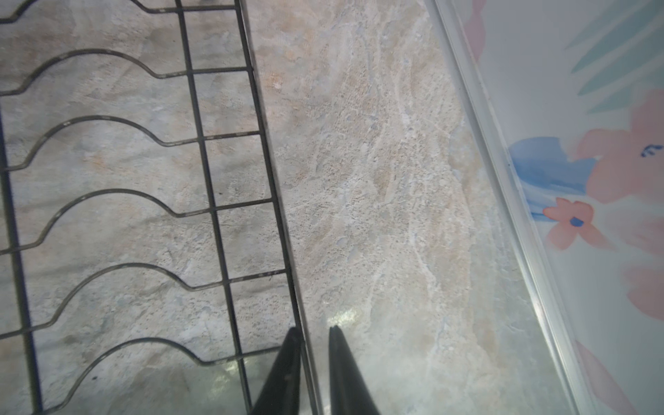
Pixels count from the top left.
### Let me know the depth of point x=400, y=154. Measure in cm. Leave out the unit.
16.6

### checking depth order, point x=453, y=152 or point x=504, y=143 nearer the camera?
point x=453, y=152

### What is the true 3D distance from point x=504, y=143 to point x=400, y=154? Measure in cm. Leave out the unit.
14.8

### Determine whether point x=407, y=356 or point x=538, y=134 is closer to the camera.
point x=407, y=356

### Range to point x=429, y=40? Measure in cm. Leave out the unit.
17.8

